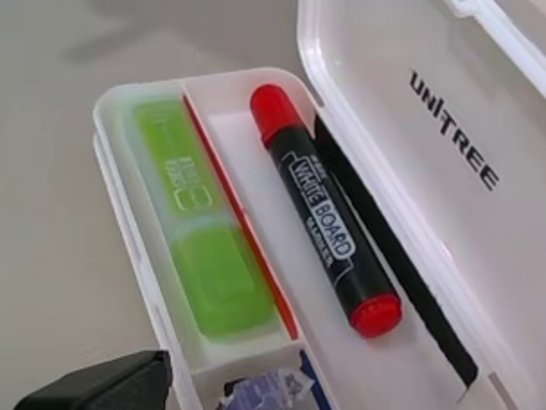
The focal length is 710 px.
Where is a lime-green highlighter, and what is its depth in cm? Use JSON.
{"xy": [218, 270], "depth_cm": 21.7}
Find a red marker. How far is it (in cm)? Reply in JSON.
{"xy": [370, 301], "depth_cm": 21.2}
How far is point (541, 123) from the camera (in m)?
0.163
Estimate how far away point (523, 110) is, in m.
0.170
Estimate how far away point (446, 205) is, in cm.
22.9
